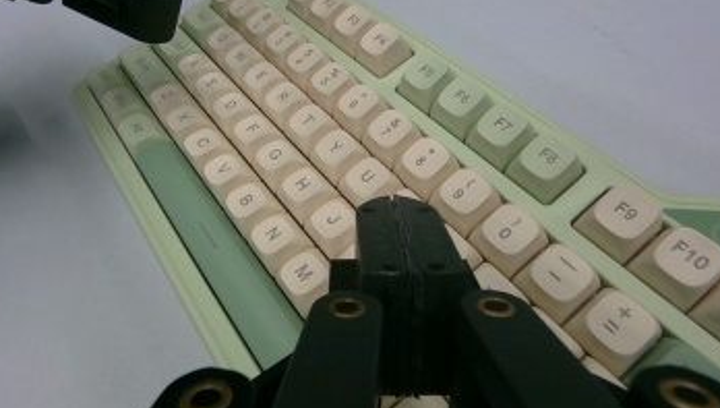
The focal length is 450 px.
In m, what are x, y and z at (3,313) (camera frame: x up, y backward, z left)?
(-0.046, -0.186, 0.151)

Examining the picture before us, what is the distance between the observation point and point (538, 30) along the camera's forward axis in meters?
0.234

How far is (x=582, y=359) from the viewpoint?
0.125 metres

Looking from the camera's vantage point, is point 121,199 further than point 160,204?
Yes

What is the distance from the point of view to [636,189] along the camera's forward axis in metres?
0.134

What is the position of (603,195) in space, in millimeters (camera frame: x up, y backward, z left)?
(3, -140, -75)

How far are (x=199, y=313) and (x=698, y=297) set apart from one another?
0.149 m

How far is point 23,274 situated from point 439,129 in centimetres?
19.0

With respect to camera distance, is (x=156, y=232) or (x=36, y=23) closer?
(x=156, y=232)

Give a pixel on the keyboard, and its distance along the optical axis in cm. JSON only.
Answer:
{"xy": [493, 143], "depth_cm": 15.3}

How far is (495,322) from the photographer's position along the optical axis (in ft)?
0.204

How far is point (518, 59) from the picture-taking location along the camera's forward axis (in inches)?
8.82

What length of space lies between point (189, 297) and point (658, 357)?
0.142m

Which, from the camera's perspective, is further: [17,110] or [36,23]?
[36,23]

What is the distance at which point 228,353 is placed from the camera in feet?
0.464

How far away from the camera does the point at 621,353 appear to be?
4.55 inches

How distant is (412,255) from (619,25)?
8.60 inches

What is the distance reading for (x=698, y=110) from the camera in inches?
7.58
